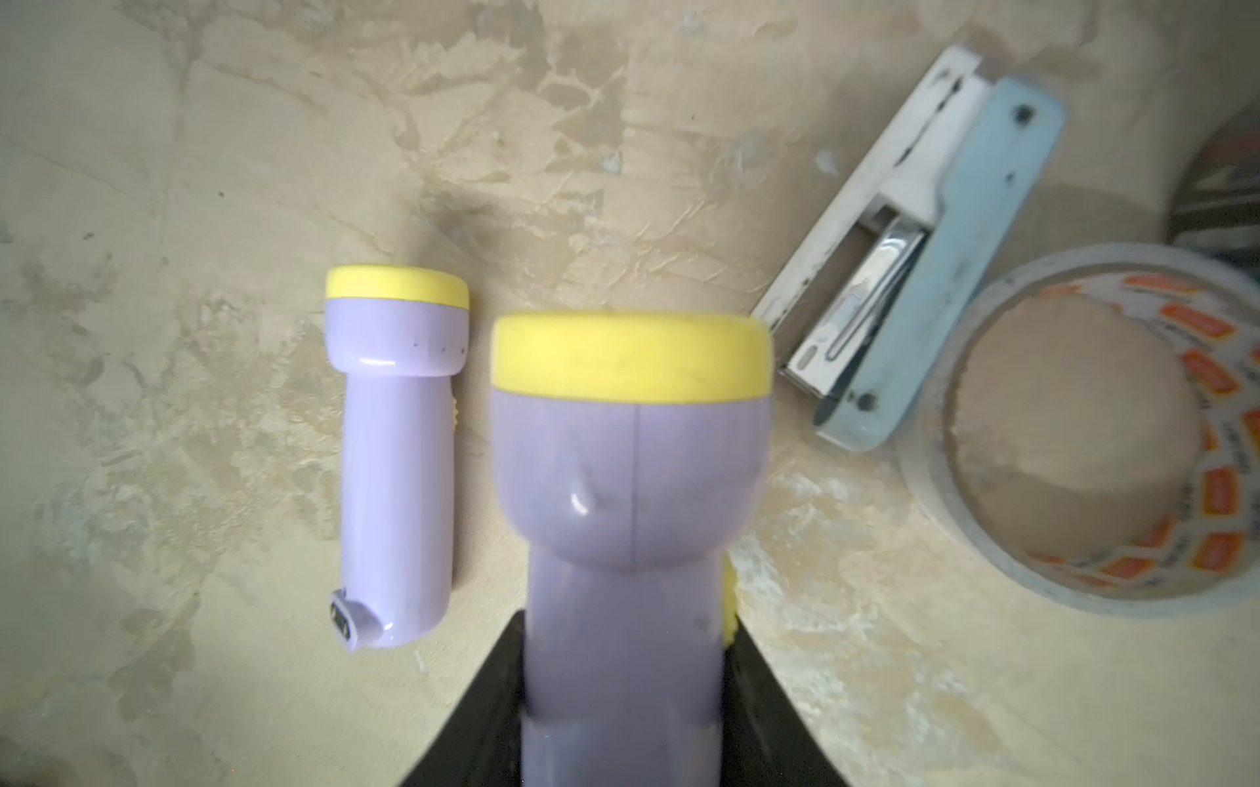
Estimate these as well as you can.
open gripper how much for the stapler near (938, 187)? No need to be exact. Reply in plain English.
Answer:
Best guess: 4 centimeters.
Estimate the distance from the camera to the stapler near (938, 187). No need to be exact. Reply in plain English.
Answer:
It's roughly 12 centimeters from the lens.
